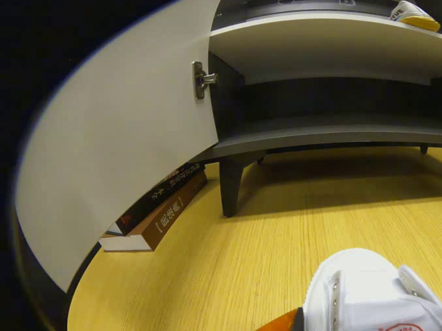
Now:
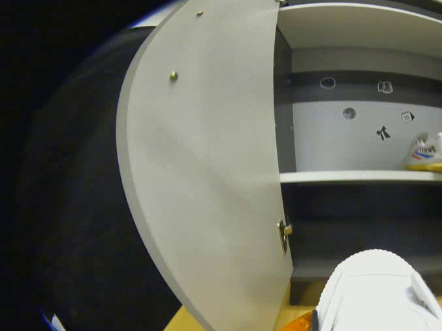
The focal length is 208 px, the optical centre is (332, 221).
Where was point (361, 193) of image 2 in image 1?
[324, 89]
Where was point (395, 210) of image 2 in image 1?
[369, 109]
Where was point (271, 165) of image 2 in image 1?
[207, 19]
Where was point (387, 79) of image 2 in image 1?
out of view
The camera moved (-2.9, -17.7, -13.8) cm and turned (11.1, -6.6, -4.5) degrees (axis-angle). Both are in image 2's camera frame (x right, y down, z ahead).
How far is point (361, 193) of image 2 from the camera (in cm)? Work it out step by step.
In image 1: (324, 89)
Lens distortion: too large to triangulate
Depth by eye: about 60.0 cm
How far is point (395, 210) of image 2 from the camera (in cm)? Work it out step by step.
In image 1: (369, 109)
Lens distortion: too large to triangulate
Depth by eye: about 61.7 cm
